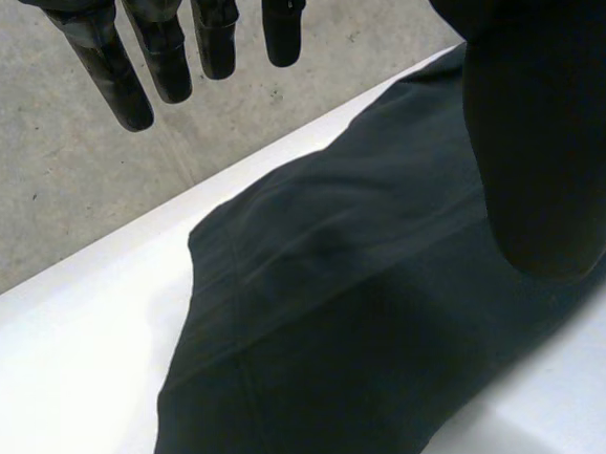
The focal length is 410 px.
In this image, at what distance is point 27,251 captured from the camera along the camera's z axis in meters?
0.590

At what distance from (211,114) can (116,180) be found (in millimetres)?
188

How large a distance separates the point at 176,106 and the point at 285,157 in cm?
20.7

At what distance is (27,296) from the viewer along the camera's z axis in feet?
1.753

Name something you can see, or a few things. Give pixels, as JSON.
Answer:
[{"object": "cloth", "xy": [358, 322]}]

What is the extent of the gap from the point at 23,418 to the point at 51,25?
510 mm

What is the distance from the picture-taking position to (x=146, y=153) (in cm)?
64.9

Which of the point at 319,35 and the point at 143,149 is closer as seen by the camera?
the point at 143,149

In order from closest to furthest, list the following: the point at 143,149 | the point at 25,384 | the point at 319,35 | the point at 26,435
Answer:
the point at 26,435 → the point at 25,384 → the point at 143,149 → the point at 319,35

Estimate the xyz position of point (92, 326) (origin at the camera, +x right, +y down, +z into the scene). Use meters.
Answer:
(-0.203, 0.096, 0.393)

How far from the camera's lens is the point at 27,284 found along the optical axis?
1.893 ft

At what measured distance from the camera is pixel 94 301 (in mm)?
437

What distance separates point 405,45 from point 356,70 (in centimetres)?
13.9

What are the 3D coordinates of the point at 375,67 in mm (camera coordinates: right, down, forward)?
(149, -327, 839)

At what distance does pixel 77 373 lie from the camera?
33.8cm

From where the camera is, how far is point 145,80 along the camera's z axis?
62.8 centimetres

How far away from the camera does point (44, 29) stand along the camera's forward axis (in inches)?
21.74

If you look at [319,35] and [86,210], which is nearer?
[86,210]
